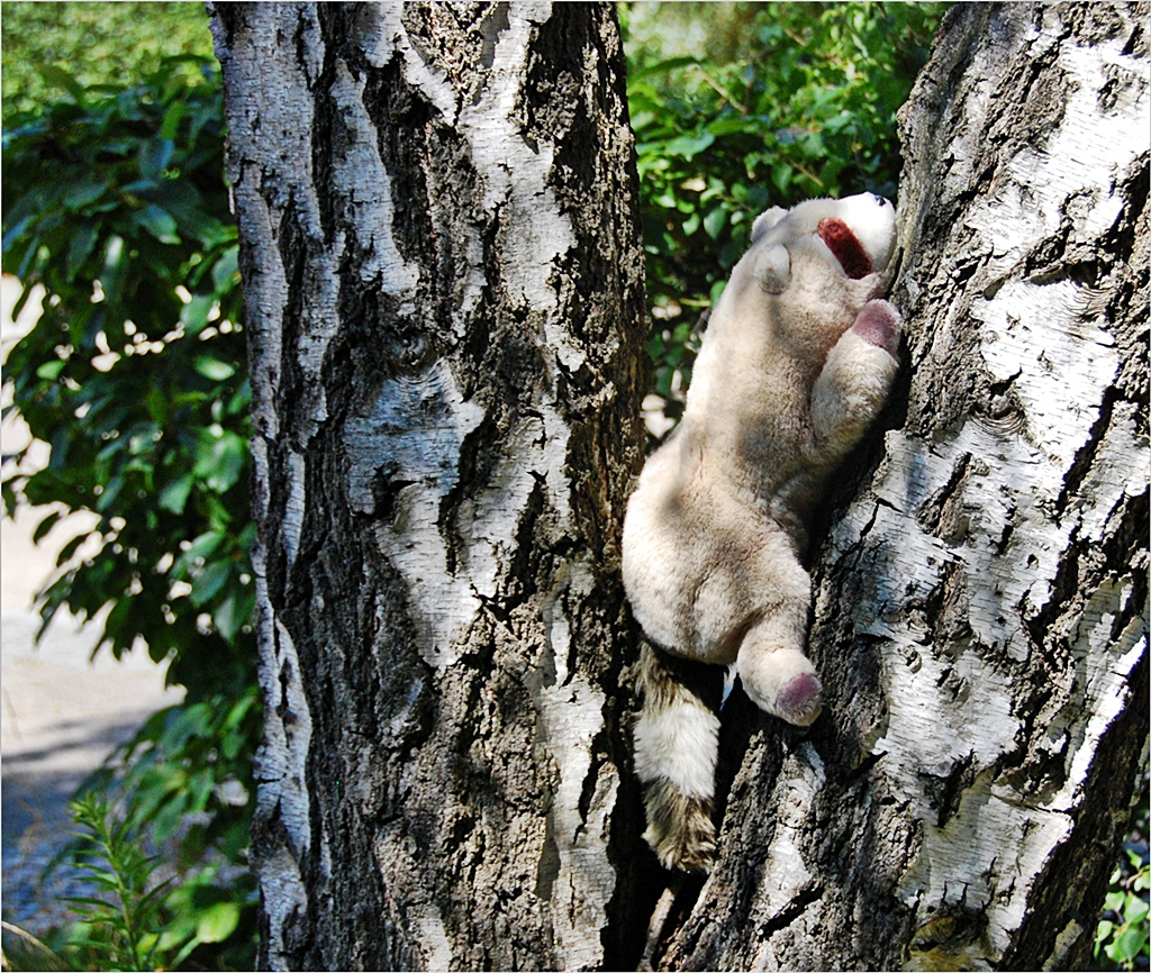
Check whether the distance from the camera to the stuffed animal toy at pixel (752, 492) exceeds 1.5 meters.
no
Check whether the distance from the camera to point (514, 676) exceeds 1 meter.
no
Check whether the distance from the camera to point (1100, 293) exceeds 2 meters.
no
Check whether the distance from the camera to point (538, 2) exceeds 1.4 meters.
no
